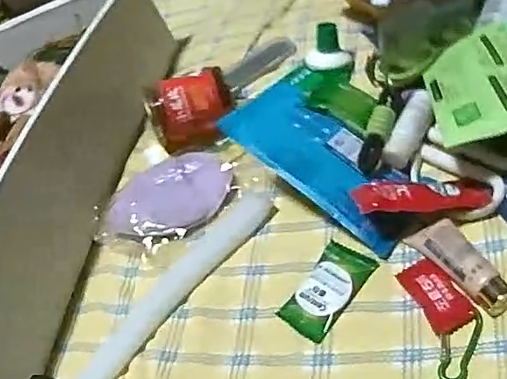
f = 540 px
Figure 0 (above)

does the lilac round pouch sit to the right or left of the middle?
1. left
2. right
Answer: 1
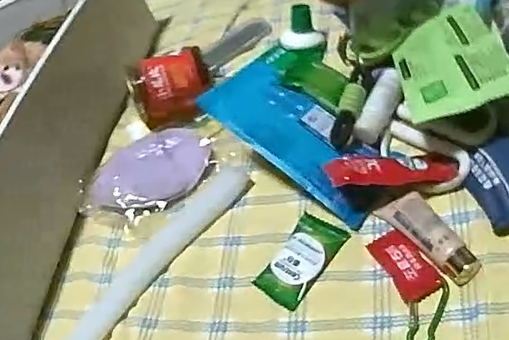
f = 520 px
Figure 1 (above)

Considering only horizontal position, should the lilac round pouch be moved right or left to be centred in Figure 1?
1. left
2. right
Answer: 2
